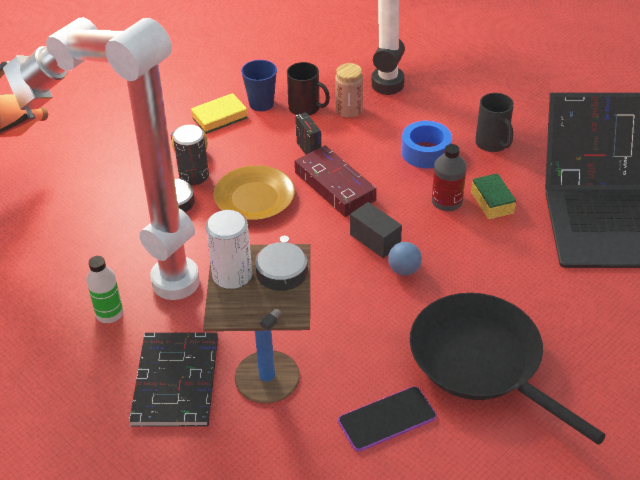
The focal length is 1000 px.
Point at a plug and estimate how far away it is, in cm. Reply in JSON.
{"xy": [270, 319], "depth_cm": 155.8}
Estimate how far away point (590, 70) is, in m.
2.459
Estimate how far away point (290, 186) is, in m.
2.147
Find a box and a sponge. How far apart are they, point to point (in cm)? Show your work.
Box: at (335, 180), depth ≈ 212.9 cm
Sponge: at (219, 113), depth ≈ 231.5 cm
Offset across the image ≈ 31.5 cm
Depth offset = 231.5 - 212.9 = 18.6 cm
Straight-line distance = sqrt(offset across the image^2 + depth offset^2) = sqrt(31.5^2 + 18.6^2) = 36.6 cm
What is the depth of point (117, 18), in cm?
266.3
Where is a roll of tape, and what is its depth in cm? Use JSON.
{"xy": [424, 135], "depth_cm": 226.1}
